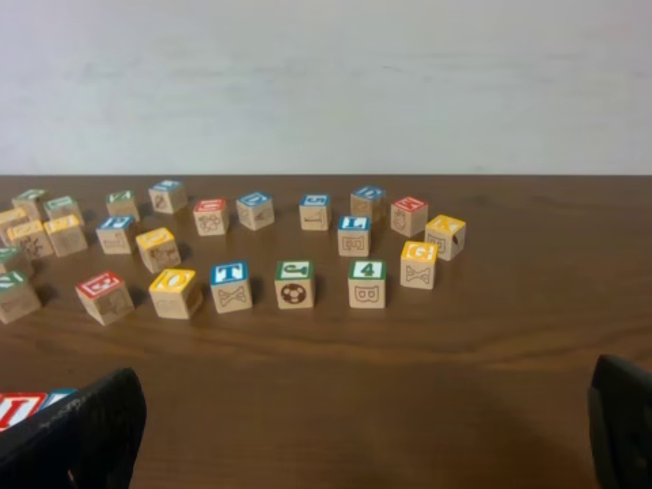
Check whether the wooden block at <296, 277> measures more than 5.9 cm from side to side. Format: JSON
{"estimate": false}
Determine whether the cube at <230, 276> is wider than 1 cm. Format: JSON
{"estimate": true}
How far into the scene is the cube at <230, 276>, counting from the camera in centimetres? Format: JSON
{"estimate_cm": 37.0}
